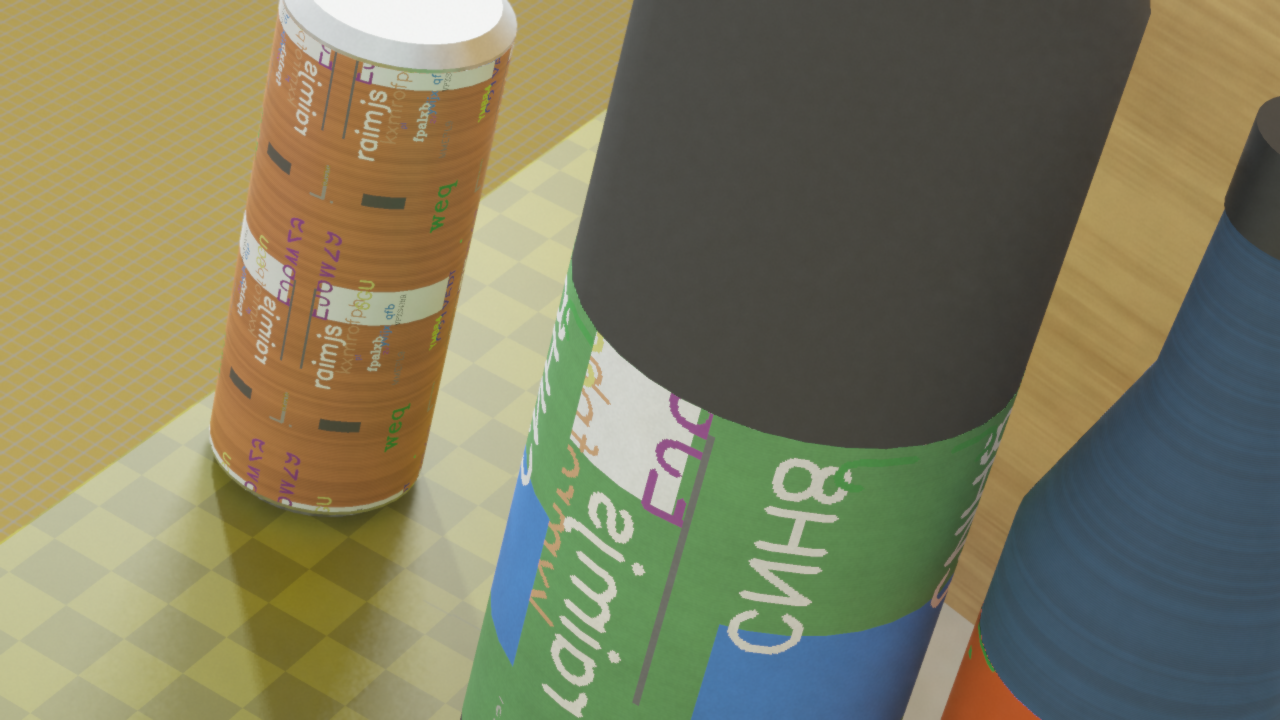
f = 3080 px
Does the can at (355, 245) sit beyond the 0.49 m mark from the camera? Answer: yes
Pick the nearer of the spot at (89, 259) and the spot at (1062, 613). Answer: the spot at (1062, 613)
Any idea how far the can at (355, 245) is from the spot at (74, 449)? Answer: 1.509 m
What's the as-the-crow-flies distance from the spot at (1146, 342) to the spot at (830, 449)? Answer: 0.176 m
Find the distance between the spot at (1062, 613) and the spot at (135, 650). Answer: 0.239 m
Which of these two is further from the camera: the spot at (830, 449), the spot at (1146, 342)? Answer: the spot at (1146, 342)
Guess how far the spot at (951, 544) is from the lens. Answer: 0.580 m
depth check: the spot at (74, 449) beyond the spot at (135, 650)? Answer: yes
